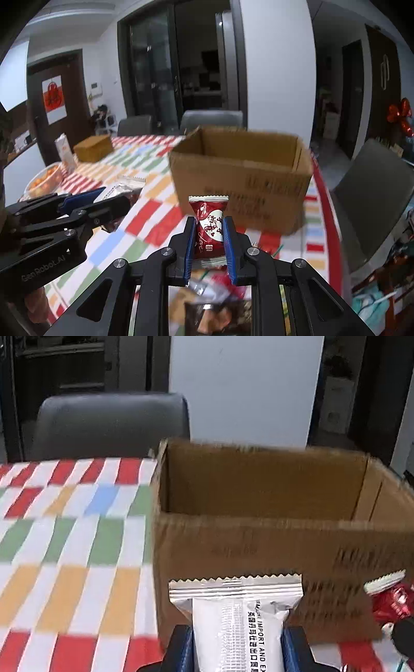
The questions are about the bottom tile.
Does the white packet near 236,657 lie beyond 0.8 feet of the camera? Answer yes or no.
No
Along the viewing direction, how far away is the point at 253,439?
4.9 feet
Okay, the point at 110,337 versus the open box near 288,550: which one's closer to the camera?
The open box near 288,550
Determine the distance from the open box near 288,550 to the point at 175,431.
2.0 feet
